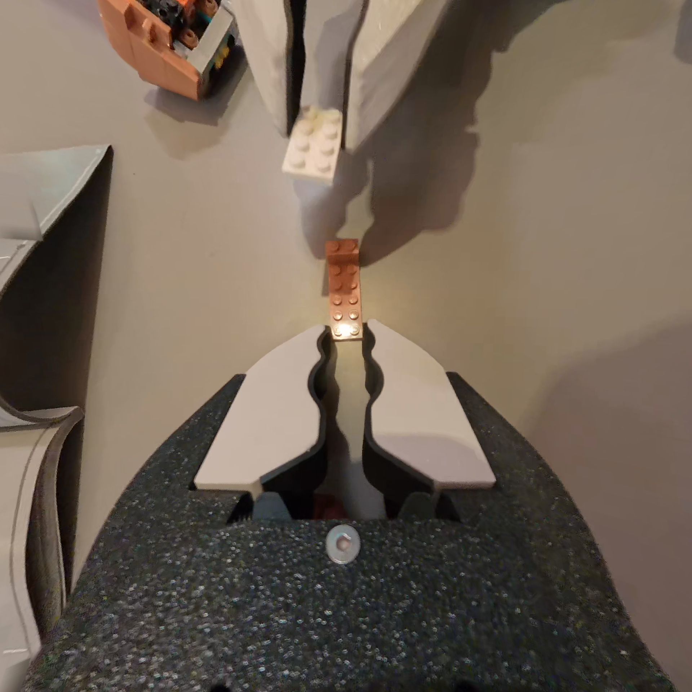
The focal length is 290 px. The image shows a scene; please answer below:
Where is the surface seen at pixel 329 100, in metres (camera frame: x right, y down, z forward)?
(-0.010, -0.147, 0.174)

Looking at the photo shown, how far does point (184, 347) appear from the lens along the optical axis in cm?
15.0

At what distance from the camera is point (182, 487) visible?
0.062 meters

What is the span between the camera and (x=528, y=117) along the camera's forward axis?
0.165m

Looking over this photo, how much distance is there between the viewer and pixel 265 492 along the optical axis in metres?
0.064

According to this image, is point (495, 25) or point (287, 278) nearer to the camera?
point (287, 278)

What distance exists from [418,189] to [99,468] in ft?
0.710

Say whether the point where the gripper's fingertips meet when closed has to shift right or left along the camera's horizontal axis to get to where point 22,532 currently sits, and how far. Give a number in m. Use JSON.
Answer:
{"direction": "left", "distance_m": 0.129}

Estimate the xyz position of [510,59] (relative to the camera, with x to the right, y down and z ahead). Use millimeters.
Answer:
(98, -170, 172)

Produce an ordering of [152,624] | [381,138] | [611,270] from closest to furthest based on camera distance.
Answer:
[152,624] < [611,270] < [381,138]

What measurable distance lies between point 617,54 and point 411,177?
14.4 centimetres

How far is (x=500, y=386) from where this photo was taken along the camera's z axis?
0.138m

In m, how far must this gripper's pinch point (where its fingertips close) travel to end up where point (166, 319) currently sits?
0.094

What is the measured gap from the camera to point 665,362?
0.448 feet

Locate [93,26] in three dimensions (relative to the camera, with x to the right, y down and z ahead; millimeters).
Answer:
(-169, -213, 193)

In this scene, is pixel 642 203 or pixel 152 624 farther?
pixel 642 203

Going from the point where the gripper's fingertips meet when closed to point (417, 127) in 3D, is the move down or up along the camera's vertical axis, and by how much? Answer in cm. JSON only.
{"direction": "up", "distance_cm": 11.7}

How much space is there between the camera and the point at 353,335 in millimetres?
143

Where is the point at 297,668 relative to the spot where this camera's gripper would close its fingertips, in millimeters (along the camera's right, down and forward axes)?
(-6, 51, -106)

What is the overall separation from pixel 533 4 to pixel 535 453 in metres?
0.270

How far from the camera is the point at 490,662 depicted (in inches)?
1.50

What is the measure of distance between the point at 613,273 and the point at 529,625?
169 millimetres

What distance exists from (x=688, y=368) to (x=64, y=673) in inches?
8.78

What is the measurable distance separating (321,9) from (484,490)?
281 millimetres

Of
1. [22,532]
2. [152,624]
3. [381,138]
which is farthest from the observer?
[381,138]

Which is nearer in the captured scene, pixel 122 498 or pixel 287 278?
pixel 122 498

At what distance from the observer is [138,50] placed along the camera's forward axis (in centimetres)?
14.8
